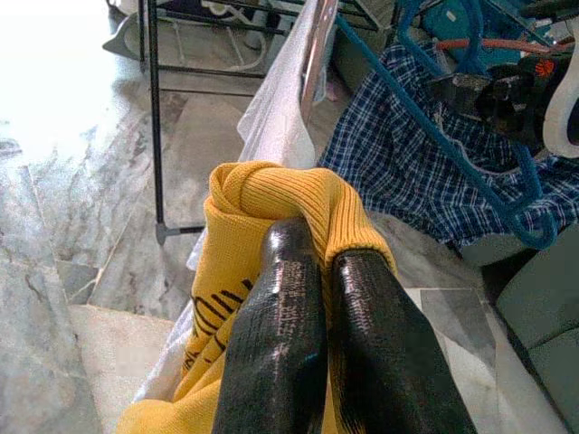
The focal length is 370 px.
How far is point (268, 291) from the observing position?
0.066m

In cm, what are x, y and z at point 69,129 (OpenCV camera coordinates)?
(-66.7, -26.2, 108.3)

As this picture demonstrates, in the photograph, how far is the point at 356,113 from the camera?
55.5 centimetres

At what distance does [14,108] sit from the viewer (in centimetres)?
107.0

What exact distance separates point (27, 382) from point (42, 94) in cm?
87.6

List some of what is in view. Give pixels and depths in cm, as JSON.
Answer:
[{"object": "ribbed yellow cloth", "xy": [272, 203], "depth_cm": 9.8}]

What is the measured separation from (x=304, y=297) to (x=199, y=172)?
1127mm

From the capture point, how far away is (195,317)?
13.1 cm

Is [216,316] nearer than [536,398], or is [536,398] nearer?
[216,316]

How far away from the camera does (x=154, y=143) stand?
82.9 centimetres

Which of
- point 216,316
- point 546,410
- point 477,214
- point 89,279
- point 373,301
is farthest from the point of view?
point 546,410

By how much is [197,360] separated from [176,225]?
0.901 metres

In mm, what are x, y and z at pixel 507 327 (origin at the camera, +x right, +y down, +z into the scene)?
(672, 347, 1153)

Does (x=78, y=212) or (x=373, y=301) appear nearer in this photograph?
(x=373, y=301)

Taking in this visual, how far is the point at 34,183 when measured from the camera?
3.094 ft

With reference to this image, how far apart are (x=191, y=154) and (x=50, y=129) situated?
402 millimetres

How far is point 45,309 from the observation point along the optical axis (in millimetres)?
775

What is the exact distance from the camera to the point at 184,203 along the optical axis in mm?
1049
